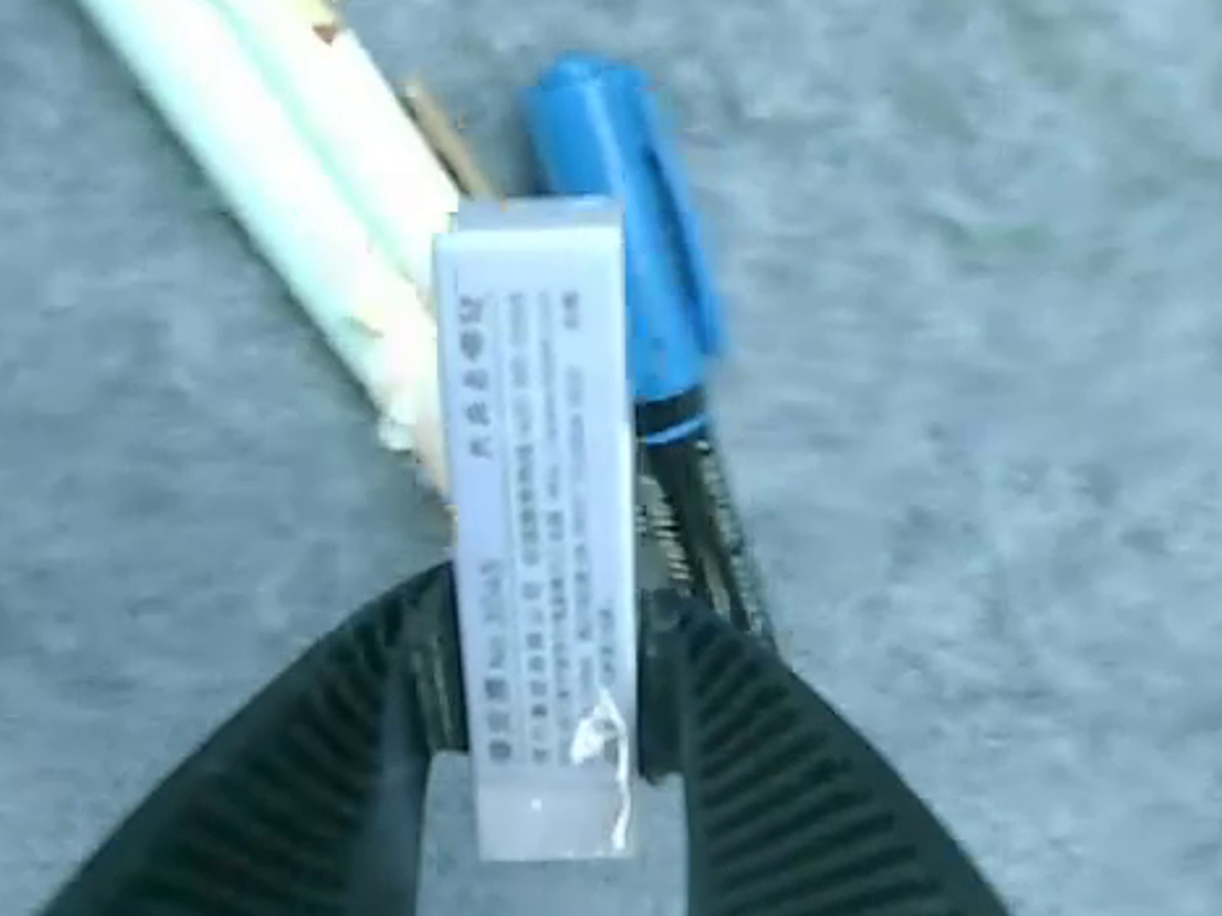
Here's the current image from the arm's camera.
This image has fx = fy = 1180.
the blue pen distance from viewpoint: 13.4 centimetres
breadth of the small white eraser at (527, 273): 1.7 centimetres
the small white eraser at (527, 273) depth (from camera): 10.1 centimetres
